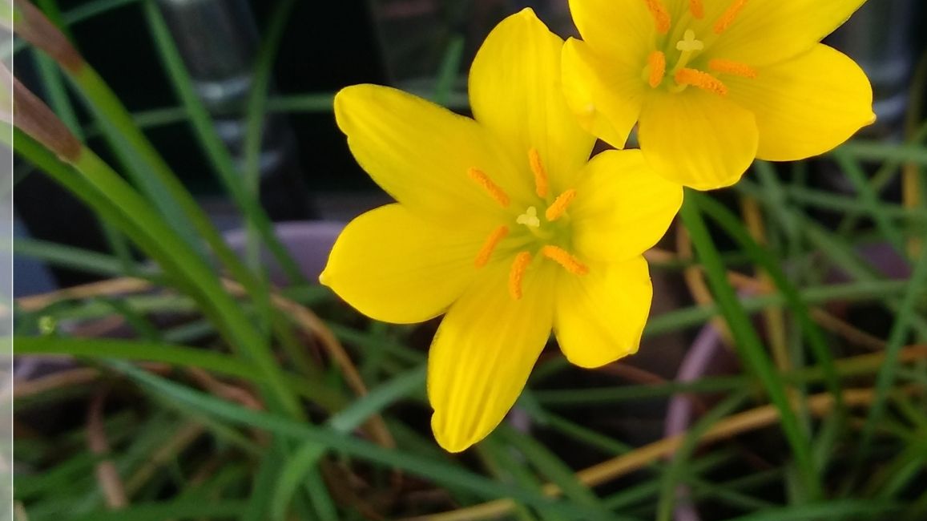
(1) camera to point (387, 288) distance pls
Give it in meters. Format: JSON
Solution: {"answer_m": 0.170}
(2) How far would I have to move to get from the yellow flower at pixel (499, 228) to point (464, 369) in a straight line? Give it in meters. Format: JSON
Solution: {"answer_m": 0.016}
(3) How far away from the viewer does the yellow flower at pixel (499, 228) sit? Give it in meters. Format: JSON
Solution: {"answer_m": 0.176}
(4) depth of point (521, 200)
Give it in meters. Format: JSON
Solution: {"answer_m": 0.185}
